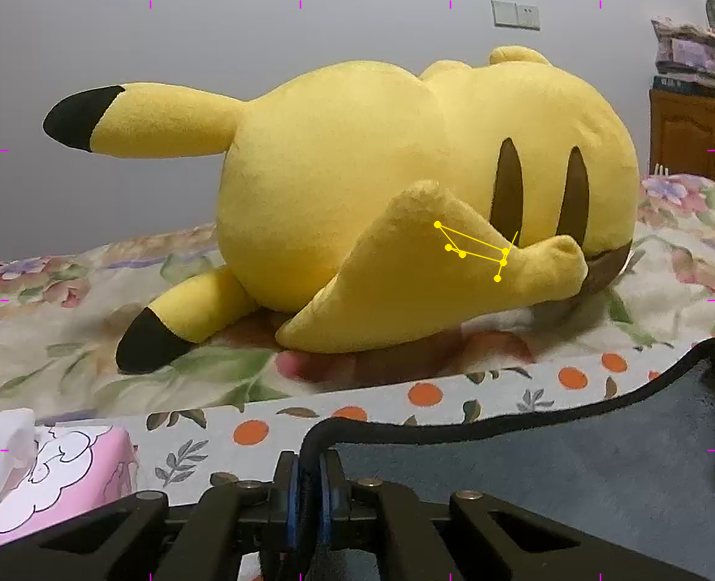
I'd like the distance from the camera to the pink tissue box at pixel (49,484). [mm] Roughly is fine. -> 138 mm
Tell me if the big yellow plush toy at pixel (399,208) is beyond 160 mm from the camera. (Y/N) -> Y
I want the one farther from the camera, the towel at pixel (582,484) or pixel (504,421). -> pixel (504,421)
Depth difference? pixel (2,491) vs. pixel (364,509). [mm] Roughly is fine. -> 29 mm
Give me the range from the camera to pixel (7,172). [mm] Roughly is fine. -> 1186 mm
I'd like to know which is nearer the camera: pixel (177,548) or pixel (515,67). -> pixel (177,548)
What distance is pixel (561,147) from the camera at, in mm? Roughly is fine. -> 335 mm
